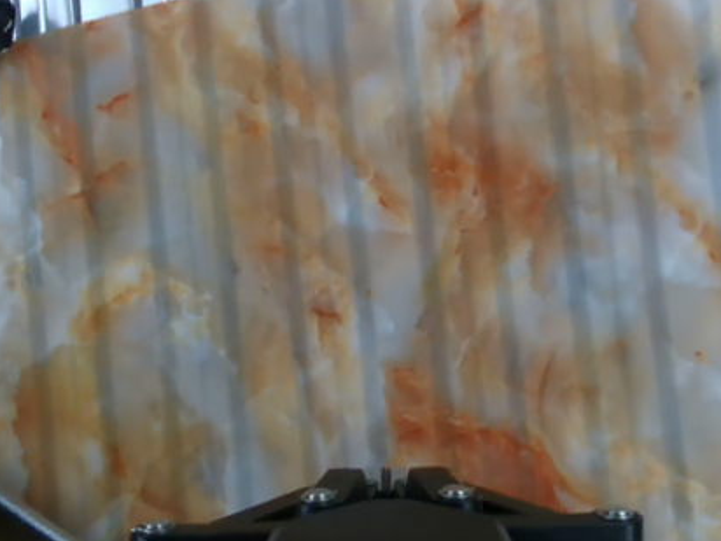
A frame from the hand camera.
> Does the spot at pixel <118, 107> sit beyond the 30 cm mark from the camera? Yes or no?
Yes.
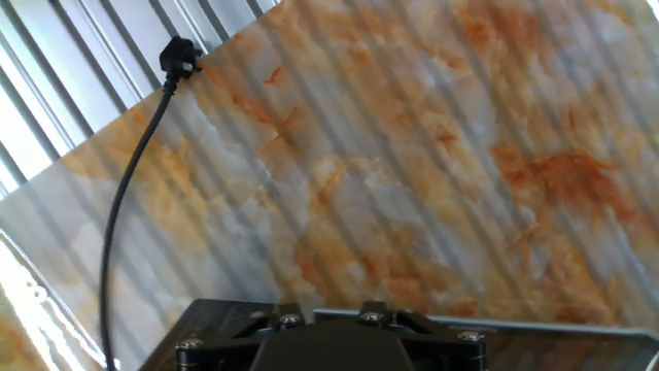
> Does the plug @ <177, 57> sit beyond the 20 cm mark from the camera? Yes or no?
Yes.
